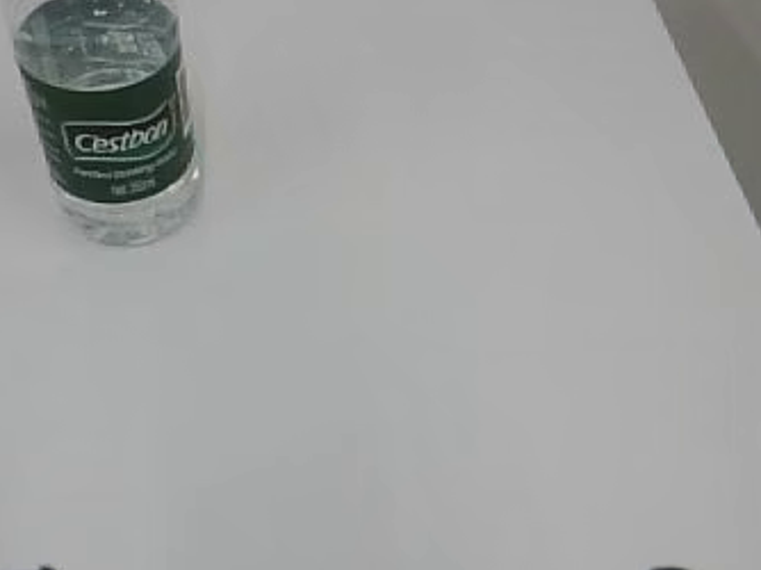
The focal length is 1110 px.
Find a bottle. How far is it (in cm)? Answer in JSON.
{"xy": [96, 62], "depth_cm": 37.3}
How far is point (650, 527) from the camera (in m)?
0.365
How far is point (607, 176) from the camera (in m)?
0.466
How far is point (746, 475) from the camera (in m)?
0.377
